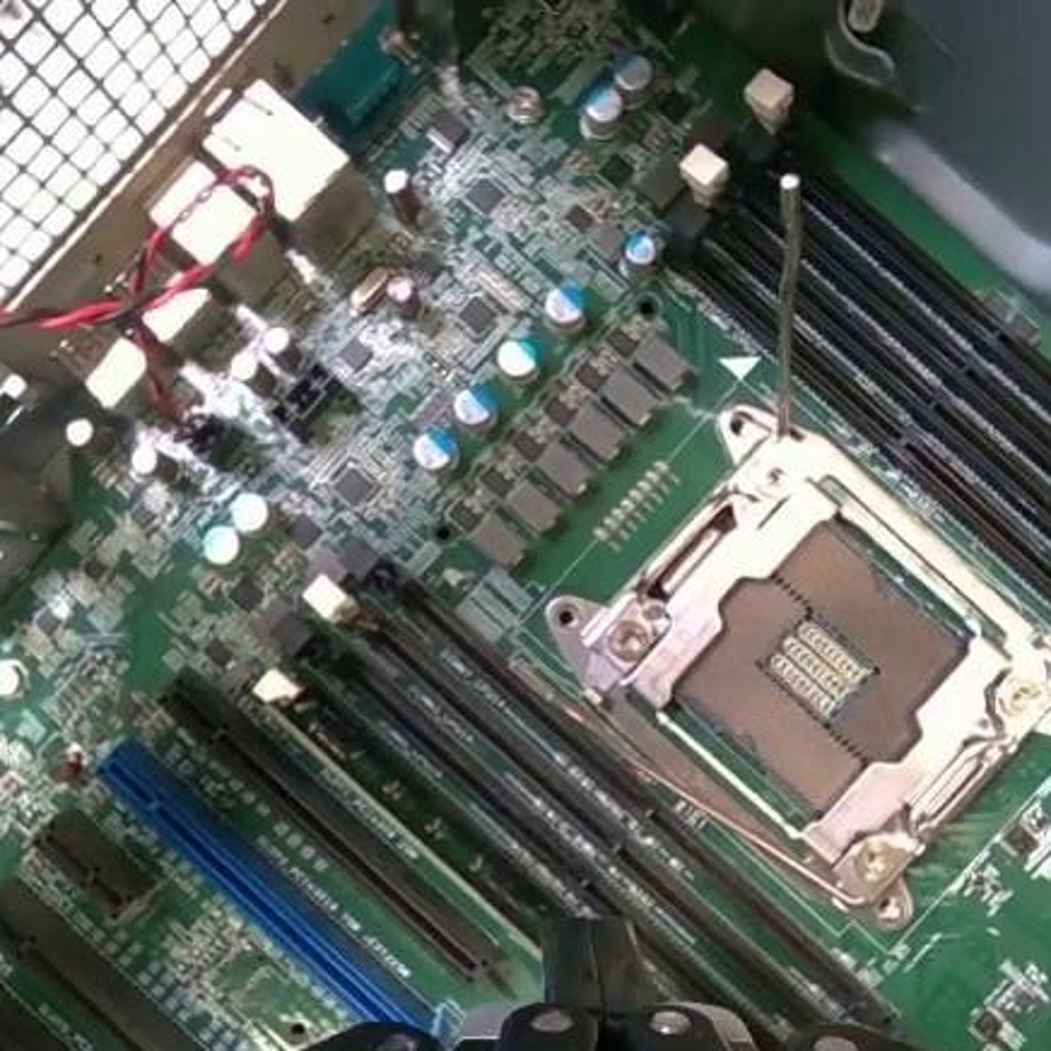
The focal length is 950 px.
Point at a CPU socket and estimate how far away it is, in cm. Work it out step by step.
Pixel: (806, 625)
Opposite edges: (671, 542), (962, 806)
Span in the image = √((962 - 671)² + (806 - 542)²) = 393 px
Physical span ≈ 8.3 cm
Distance = focal length × physical span / span in the image = 950 × 8.3 / 393 = 20.1 cm
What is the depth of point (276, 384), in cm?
20.9
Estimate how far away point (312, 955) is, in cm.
19.9
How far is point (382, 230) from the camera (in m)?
0.21
